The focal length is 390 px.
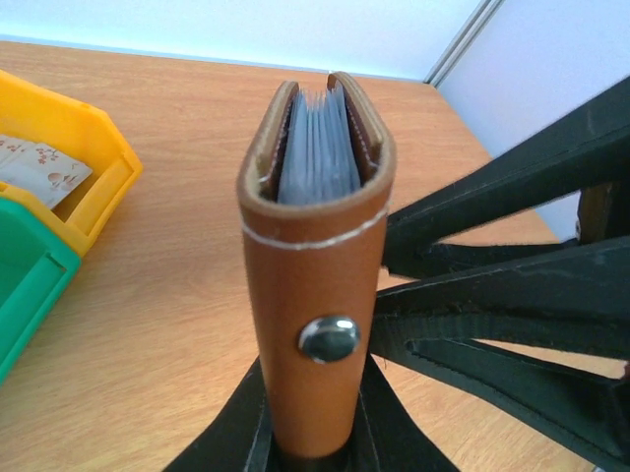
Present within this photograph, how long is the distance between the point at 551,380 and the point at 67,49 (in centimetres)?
59.9

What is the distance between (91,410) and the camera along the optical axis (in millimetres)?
283

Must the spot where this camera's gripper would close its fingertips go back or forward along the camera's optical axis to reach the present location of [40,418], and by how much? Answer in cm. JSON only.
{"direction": "forward", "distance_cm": 17.4}

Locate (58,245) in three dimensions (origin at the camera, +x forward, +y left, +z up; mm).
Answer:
(293, 194, -9)

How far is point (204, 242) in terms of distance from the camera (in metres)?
0.403

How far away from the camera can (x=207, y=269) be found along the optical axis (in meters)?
0.386

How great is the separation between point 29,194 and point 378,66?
0.712 meters

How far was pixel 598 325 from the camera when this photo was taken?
6.6cm

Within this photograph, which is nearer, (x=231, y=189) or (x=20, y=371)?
(x=20, y=371)

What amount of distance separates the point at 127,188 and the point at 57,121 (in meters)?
0.084

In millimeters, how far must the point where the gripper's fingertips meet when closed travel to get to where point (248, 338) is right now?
282

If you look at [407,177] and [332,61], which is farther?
[332,61]

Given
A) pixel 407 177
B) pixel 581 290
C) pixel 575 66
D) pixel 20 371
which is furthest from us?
pixel 575 66

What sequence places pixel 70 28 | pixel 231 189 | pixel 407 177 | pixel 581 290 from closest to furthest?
pixel 581 290 < pixel 231 189 < pixel 70 28 < pixel 407 177

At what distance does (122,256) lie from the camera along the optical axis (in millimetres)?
359

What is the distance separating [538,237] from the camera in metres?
0.686

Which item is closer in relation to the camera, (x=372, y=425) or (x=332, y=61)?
(x=372, y=425)

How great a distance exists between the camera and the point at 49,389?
0.280 m

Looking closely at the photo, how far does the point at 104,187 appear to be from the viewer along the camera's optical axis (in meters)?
0.346

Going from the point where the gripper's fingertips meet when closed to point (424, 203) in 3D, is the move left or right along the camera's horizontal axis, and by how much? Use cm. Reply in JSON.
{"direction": "right", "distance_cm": 2.8}

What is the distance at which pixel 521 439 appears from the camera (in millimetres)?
423

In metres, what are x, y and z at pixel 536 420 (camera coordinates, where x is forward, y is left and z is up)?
(0.090, -0.053, -0.044)

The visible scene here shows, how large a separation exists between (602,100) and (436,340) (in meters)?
0.065

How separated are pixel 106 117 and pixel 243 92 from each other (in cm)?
26.6

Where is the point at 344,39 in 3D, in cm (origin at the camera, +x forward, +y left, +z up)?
(71.1, -6.0, 35.9)

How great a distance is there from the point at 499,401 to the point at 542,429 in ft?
0.036

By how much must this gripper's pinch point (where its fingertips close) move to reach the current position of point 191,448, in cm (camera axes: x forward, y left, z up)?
(-4.0, 1.8, 0.3)
